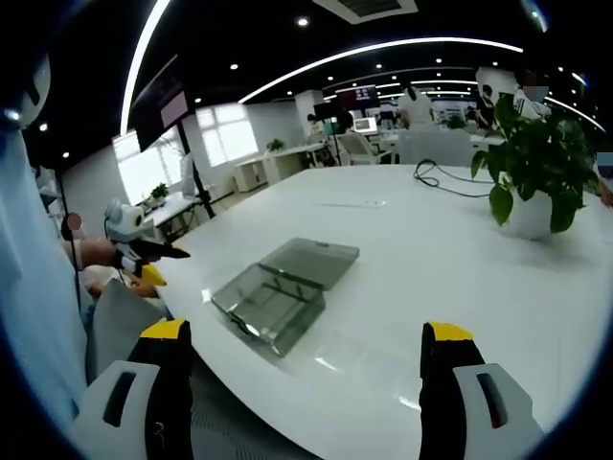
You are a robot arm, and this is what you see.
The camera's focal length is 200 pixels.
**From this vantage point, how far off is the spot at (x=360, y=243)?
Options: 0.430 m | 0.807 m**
0.430 m

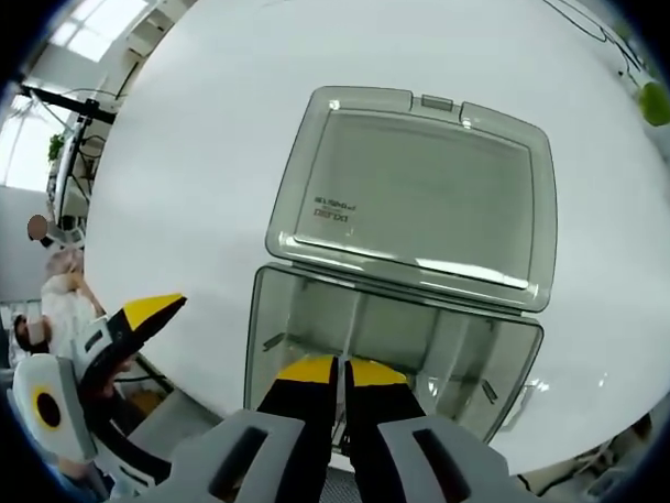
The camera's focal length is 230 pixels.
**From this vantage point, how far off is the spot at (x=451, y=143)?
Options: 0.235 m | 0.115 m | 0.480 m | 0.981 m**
0.115 m

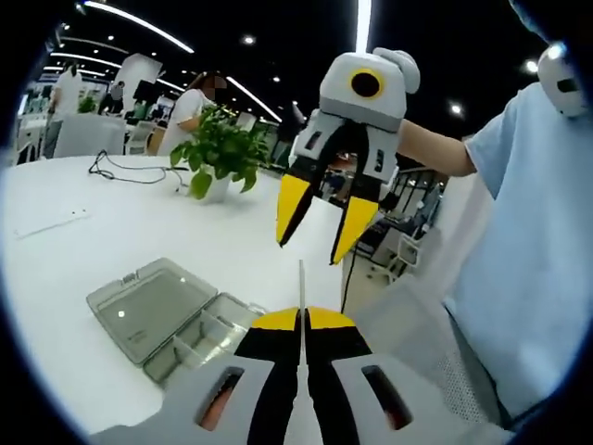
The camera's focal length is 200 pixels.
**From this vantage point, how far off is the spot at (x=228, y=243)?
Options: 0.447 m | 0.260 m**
0.447 m

